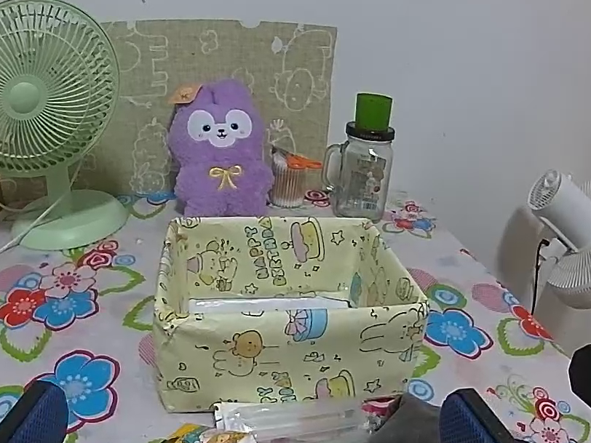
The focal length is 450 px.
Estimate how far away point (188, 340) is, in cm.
28.6
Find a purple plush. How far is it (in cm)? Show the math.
Position in the image: (215, 134)
Opposite edges: (176, 158), (263, 144)
Apparent span = √((263 - 176)² + (158 - 144)²) = 88 px
Physical span ≈ 12.5 cm
Depth = focal length · physical span / apparent span = 450 · 12.5 / 88 = 63.9 cm
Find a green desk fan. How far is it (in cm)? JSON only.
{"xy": [29, 78], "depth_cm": 40.7}
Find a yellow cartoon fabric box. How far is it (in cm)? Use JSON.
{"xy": [361, 347], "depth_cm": 31.1}
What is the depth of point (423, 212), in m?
0.703
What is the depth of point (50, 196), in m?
0.582
